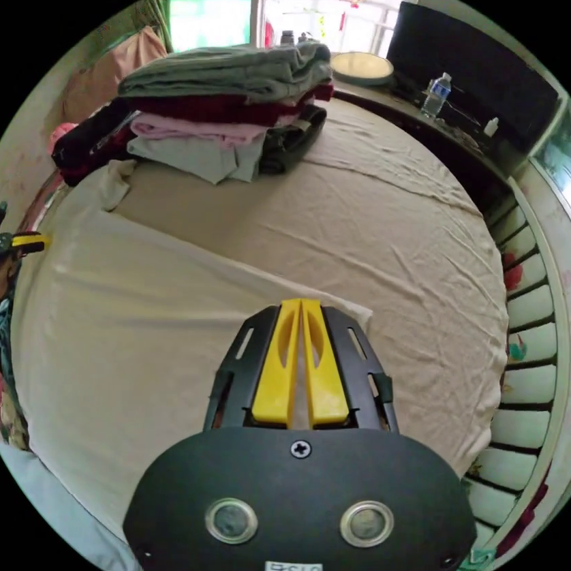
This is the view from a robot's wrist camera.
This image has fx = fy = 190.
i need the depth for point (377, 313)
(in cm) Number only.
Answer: 22.4
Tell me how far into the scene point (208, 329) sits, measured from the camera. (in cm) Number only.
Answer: 21.0
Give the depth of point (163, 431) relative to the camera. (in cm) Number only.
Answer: 16.0
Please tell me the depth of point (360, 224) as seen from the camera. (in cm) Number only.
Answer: 27.8
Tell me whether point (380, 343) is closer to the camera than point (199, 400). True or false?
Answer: False
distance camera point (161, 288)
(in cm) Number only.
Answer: 22.8
